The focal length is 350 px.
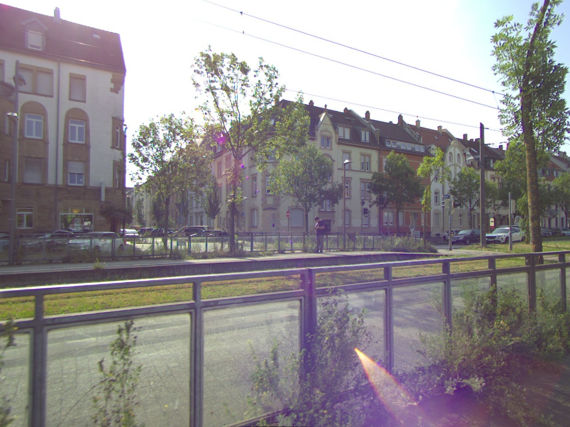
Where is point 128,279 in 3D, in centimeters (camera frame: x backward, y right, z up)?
(-961, -435, -177)

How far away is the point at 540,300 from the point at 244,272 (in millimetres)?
7996

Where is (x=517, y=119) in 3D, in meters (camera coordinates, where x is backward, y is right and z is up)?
(-5.32, 3.45, 1.34)

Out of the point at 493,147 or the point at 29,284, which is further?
the point at 493,147

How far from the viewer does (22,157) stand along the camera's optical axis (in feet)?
89.9

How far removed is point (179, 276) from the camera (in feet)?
33.7

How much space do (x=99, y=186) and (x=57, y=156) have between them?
4.10 metres

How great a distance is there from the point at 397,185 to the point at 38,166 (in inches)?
1367

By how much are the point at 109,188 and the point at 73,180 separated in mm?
2824

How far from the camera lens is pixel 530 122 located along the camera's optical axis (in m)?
5.18

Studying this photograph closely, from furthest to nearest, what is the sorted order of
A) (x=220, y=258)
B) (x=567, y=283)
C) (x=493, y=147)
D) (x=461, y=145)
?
(x=493, y=147), (x=461, y=145), (x=220, y=258), (x=567, y=283)

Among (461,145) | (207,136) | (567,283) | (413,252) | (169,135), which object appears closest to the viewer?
(567,283)

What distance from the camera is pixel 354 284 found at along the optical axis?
914cm

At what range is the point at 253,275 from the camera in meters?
10.5

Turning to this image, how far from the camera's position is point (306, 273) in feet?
35.7

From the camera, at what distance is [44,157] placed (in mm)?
28098

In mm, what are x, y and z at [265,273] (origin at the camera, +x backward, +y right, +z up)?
(-10756, -612, -1774)

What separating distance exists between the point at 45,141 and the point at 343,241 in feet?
84.2

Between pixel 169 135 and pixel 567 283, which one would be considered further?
pixel 169 135

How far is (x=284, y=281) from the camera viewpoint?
9.55m

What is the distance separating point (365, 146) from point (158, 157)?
32016 mm

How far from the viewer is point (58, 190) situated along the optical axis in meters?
28.6

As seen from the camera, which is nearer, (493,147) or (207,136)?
(207,136)
